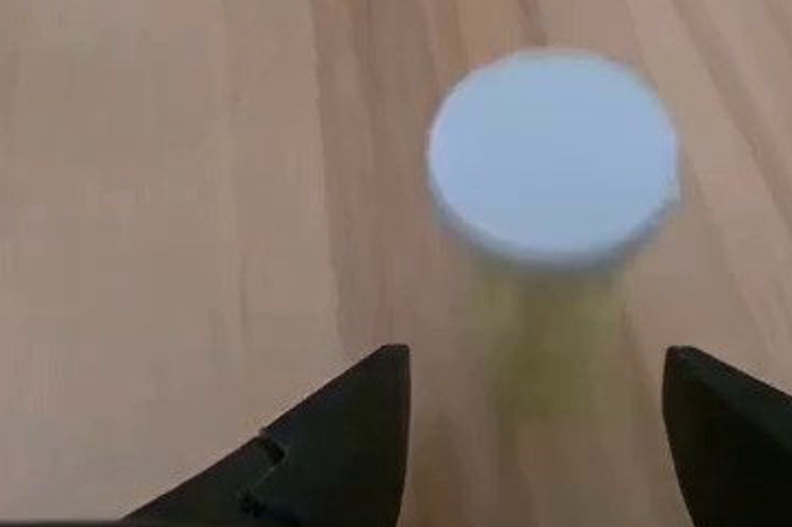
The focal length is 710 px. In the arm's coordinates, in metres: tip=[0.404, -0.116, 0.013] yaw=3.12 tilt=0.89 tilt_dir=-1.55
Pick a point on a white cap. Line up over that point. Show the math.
White cap: pixel (554, 141)
Where the gripper would land: (547, 372)
Offset right in the picture ≈ 0.001 m
Offset up in the picture ≈ 0.009 m
Picture right, in the arm's axes = (cos(yaw), sin(yaw)) = (cos(3.12), sin(3.12)) = (-1.000, 0.022)
Picture up, in the arm's axes = (-sin(yaw), cos(yaw)) = (-0.022, -1.000)
Move = offset right × picture right + offset up × picture up = 0.001 × (-1.000, 0.022) + 0.009 × (-0.022, -1.000) = (-0.001, -0.009) m
Goal = tip + move = (0.404, -0.116) + (-0.001, -0.009) = (0.403, -0.125) m
Length of the move = √((-0.001)² + (-0.009)²) = 0.009 m
Lined up before the move (within 0.02 m)? 0.009 < 0.02, so yes
